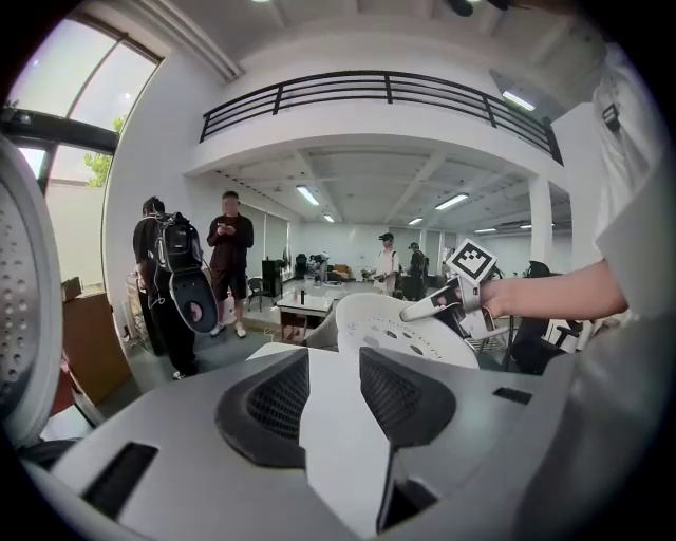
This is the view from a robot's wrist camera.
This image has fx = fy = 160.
(1) Who is nearer to the camera, pixel (268, 211) or pixel (270, 346)?
Solution: Pixel (270, 346).
(2) What's the distance to pixel (308, 222) from the camera position? Round it.
Solution: 5.2 m.
(3) Depth comparison between pixel (200, 337) and pixel (213, 185): which is farther?
Solution: Pixel (213, 185).
(4) How far off is pixel (295, 125) from whoever took this picture? Round it.
Solution: 1.4 m.
(5) Is pixel (341, 263) nearer than 8 m to the camera or not? Write 1 for yes and 0 for no.
Solution: 1
